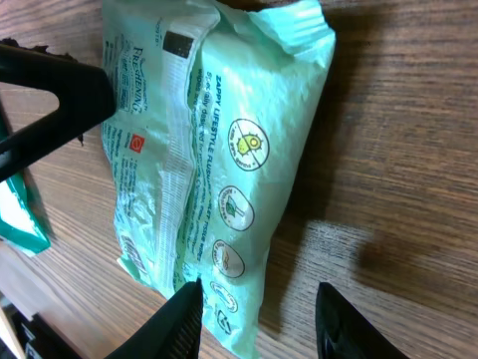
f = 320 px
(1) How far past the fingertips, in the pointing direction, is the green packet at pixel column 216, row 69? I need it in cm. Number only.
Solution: 0.7
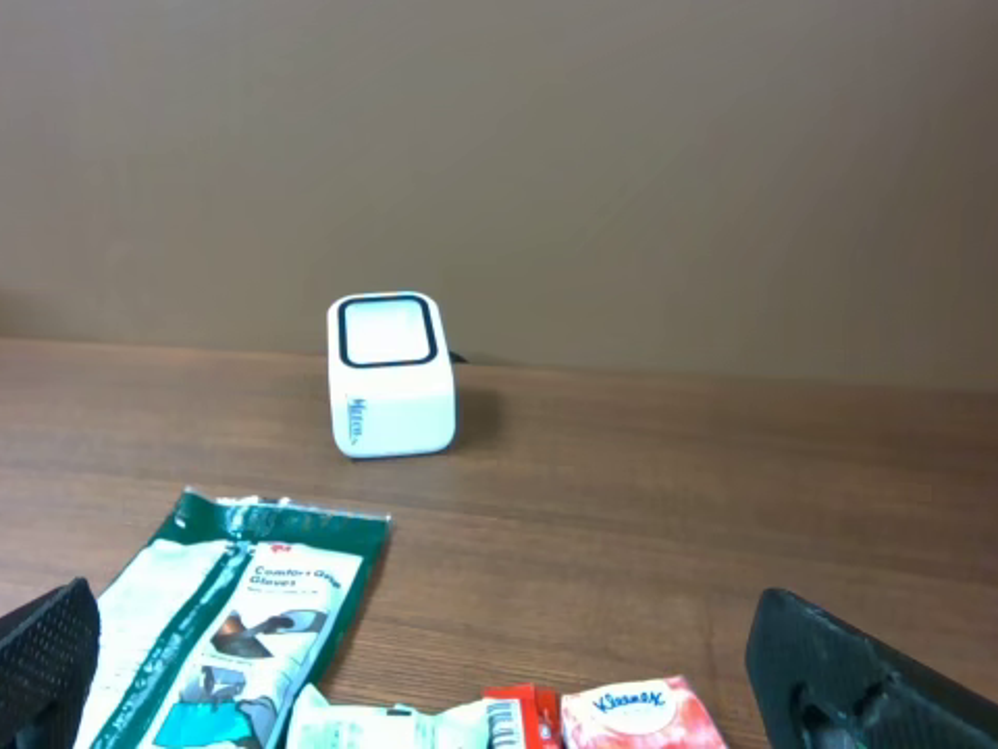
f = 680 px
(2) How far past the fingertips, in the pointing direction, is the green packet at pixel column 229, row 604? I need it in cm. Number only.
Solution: 19.0
